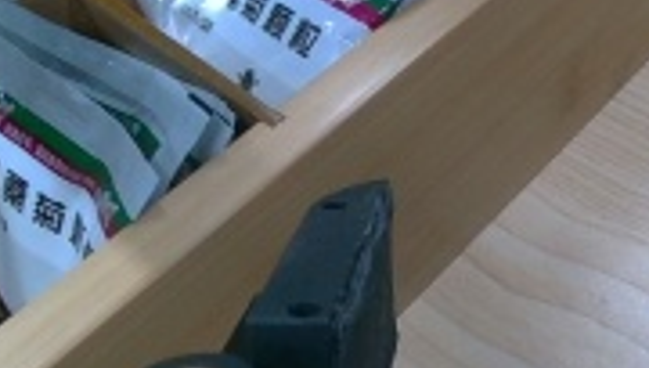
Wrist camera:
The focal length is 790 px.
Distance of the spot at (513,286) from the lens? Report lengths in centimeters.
19.7 cm.
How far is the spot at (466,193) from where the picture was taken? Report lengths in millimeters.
191 mm.
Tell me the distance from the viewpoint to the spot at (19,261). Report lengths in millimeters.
171 mm.
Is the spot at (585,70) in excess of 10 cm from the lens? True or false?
True.
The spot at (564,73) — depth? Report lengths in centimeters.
19.4 cm.
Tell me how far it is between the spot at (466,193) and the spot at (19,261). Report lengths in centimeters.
9.7 cm.
